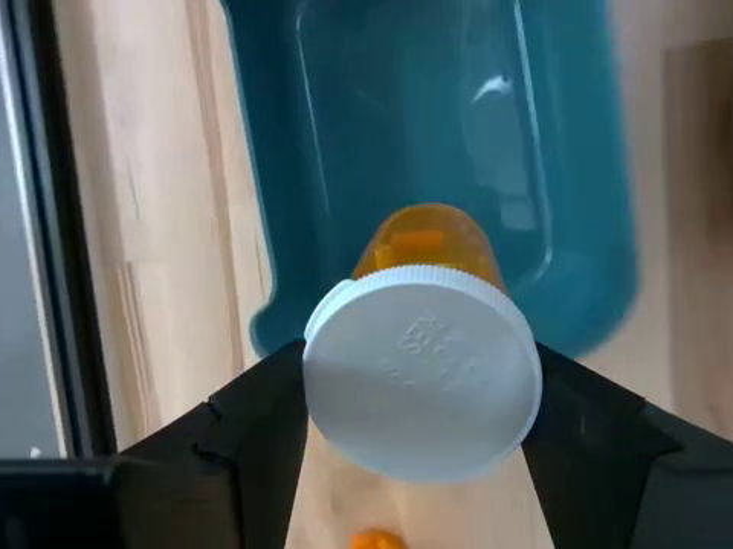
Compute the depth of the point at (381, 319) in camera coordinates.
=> The camera sees the point at (381, 319) at a depth of 3.4 inches.
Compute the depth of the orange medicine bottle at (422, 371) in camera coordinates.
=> The camera sees the orange medicine bottle at (422, 371) at a depth of 3.5 inches.
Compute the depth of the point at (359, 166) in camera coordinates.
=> The camera sees the point at (359, 166) at a depth of 10.0 inches.
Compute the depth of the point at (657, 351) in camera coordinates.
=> The camera sees the point at (657, 351) at a depth of 9.3 inches.
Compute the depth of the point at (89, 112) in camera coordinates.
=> The camera sees the point at (89, 112) at a depth of 11.3 inches.
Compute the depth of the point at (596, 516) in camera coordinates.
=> The camera sees the point at (596, 516) at a depth of 2.8 inches.
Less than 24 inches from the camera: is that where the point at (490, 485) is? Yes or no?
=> yes
